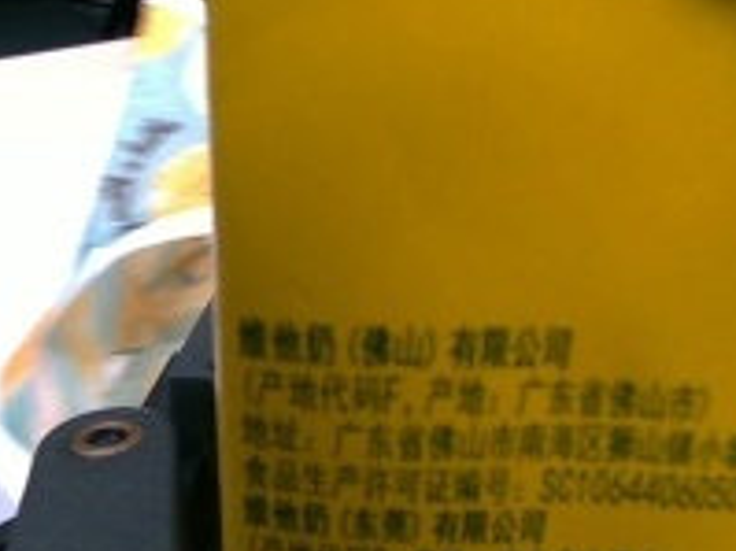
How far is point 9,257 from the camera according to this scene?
322 mm

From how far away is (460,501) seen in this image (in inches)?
2.17

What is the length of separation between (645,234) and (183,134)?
5.94 inches

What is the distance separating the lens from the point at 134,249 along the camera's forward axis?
163 mm

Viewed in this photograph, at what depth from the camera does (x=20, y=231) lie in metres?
0.34

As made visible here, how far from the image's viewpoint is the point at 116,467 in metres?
0.07

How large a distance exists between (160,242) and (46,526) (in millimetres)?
104

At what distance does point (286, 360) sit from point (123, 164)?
0.448 feet

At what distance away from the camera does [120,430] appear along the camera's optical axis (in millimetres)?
80

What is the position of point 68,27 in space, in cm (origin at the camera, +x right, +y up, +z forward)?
(-40.5, 33.6, 112.4)

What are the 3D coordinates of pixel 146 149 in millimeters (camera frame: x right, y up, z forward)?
(-48, 27, 180)

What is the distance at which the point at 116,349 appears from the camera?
0.560 ft

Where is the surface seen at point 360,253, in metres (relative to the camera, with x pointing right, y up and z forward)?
(0.000, 0.001, 0.049)

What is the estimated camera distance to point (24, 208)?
1.158 ft

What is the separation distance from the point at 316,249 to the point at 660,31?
0.02 meters

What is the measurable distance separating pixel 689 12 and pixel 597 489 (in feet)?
0.10

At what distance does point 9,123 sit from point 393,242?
0.42 metres

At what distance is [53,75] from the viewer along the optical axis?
18.86 inches
